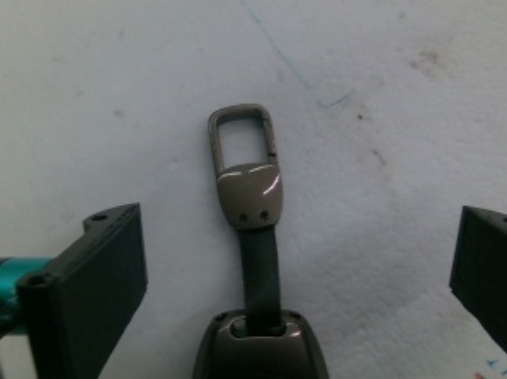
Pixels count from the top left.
Query: Quick check: the clasp wider than 9 millimetres? Answer yes or no.
Result: Yes.
Query: Between the dark metallic key fob and the clasp, what's closest to the camera?
Result: The dark metallic key fob.
